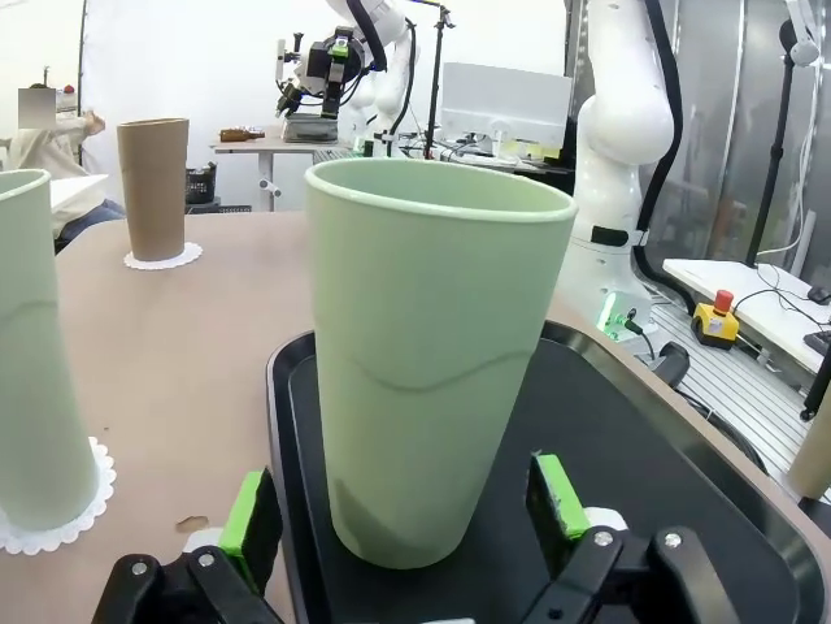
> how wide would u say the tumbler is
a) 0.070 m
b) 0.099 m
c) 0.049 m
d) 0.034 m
a
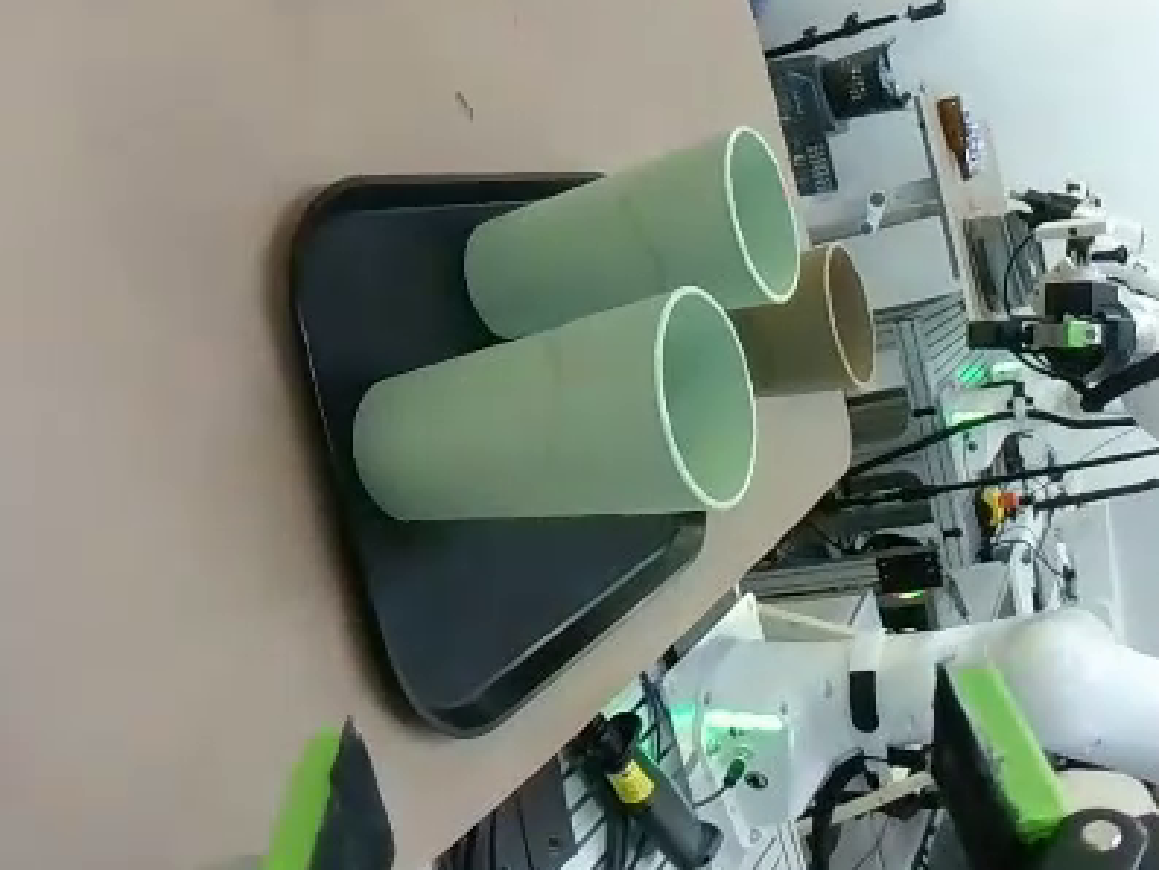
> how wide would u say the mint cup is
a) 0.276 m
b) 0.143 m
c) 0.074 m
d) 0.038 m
c
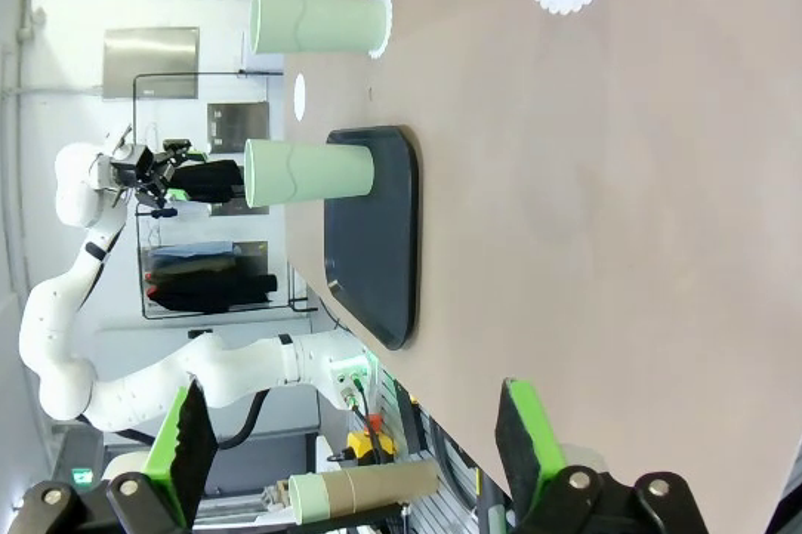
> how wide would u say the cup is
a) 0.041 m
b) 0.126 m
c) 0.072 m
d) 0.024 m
c
